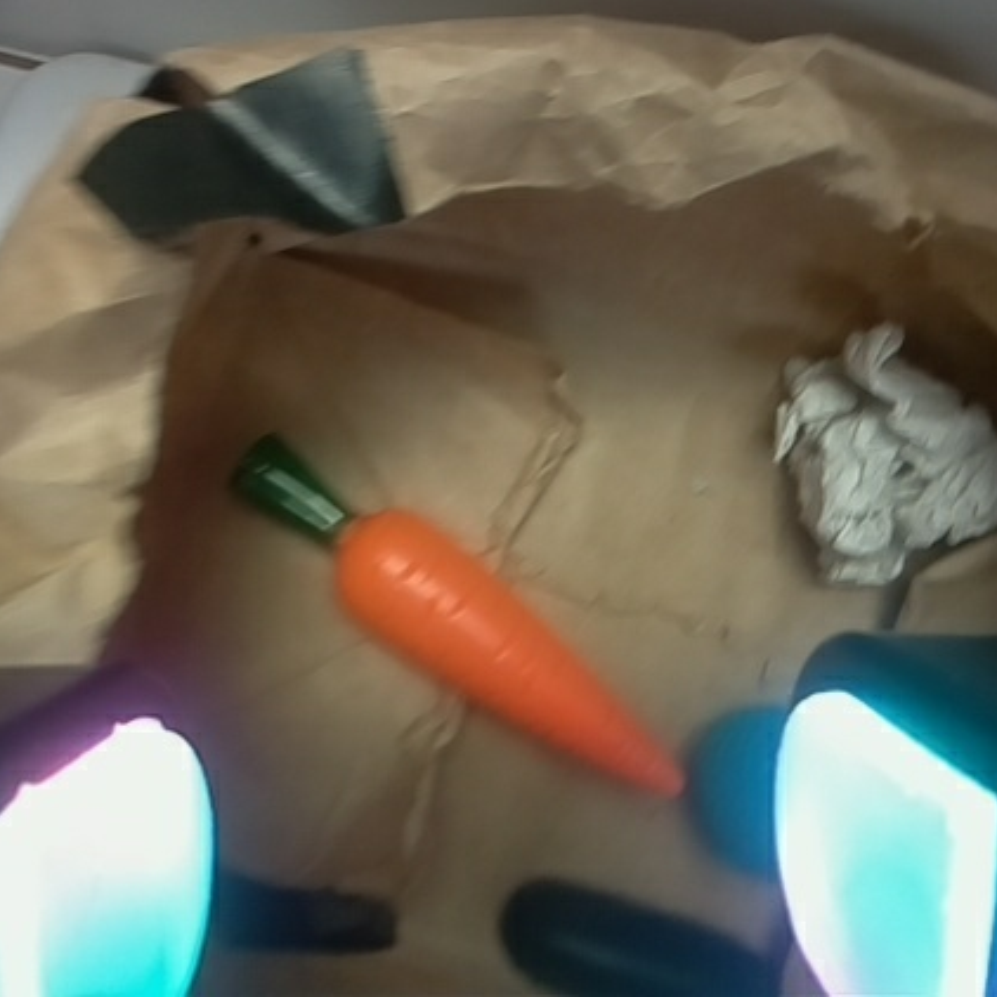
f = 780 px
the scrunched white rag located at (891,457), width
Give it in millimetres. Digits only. 42
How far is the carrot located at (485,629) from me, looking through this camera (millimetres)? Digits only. 178
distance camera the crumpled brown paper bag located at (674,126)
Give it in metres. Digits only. 0.104
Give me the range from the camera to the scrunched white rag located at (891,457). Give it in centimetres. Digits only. 16.4
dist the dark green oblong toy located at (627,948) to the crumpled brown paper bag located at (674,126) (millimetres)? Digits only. 178
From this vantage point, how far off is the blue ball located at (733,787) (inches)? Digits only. 7.2
